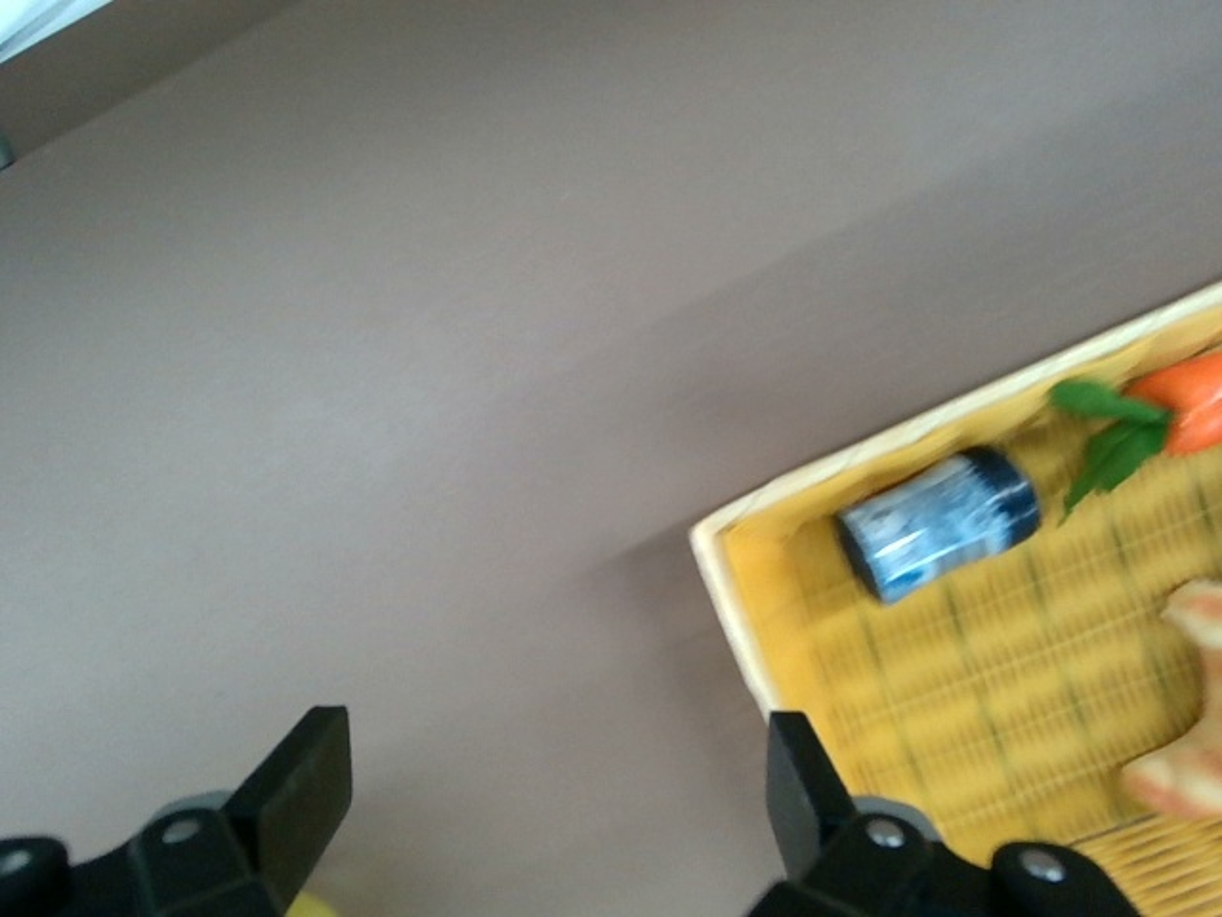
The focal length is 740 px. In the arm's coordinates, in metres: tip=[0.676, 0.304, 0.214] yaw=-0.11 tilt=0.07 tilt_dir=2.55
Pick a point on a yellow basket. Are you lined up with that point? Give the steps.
Yellow basket: pixel (986, 702)
Going straight down, the gripper lands at: (616, 539)
Gap right in the picture ~ 0.191 m
Gap up in the picture ~ -0.086 m
Picture right, in the arm's axes = (cos(yaw), sin(yaw)) = (cos(-0.11), sin(-0.11)) = (0.994, -0.110)
Picture up, in the arm's axes = (-sin(yaw), cos(yaw)) = (0.110, 0.994)
Move = gap right * picture right + gap up * picture up = 0.191 * (0.994, -0.110) + (-0.086) * (0.110, 0.994) = (0.180, -0.106) m
Goal = tip + move = (0.676, 0.304) + (0.180, -0.106) = (0.856, 0.198) m
Length of the move = sqrt(0.180**2 + (-0.106)**2) = 0.209 m
Lined up (within 0.02 m)? 0.209 >= 0.02, so no
